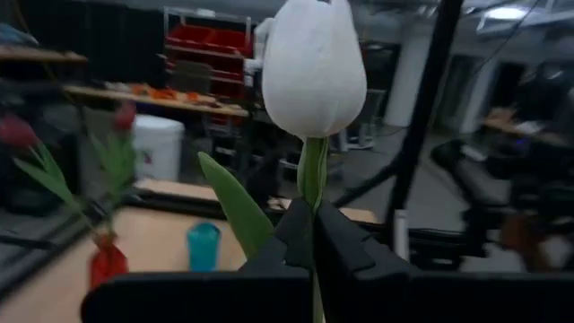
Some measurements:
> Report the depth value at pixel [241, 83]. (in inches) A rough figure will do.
Looks like 140 in.
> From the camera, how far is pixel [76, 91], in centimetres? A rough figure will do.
273 cm or so.
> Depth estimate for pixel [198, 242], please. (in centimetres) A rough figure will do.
The depth is 57 cm.
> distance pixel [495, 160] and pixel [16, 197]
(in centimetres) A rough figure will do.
approx 274 cm
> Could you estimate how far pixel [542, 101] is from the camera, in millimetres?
Approximately 4350 mm.
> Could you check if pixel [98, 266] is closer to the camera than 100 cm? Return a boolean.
true
